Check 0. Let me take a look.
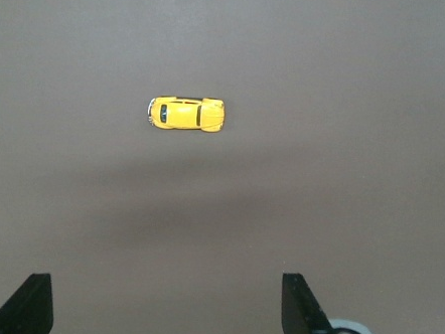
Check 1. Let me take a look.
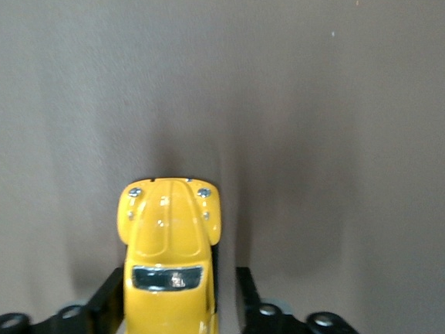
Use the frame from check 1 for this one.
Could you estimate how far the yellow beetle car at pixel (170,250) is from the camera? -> 0.12 m
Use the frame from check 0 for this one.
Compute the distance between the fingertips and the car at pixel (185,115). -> 0.40 m
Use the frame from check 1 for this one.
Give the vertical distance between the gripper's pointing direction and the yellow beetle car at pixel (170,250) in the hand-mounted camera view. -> 0.03 m up
